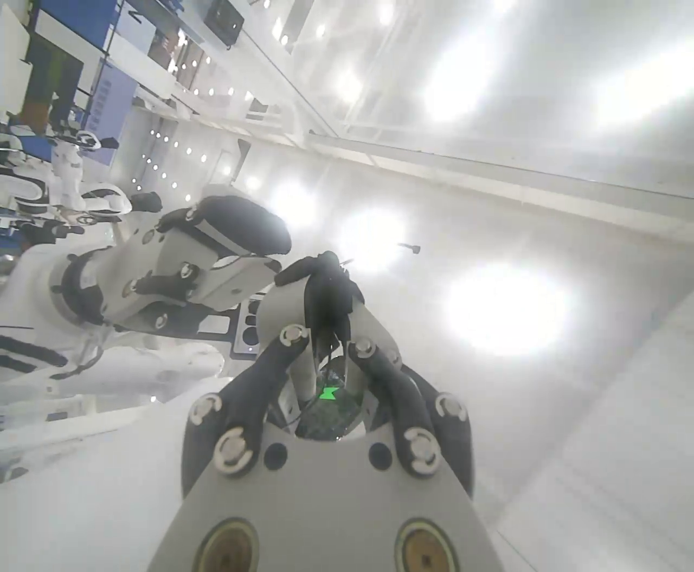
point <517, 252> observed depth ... 2.0 metres
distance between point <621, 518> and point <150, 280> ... 2.2 metres
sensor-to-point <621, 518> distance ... 1.2 metres
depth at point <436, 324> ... 2.2 metres
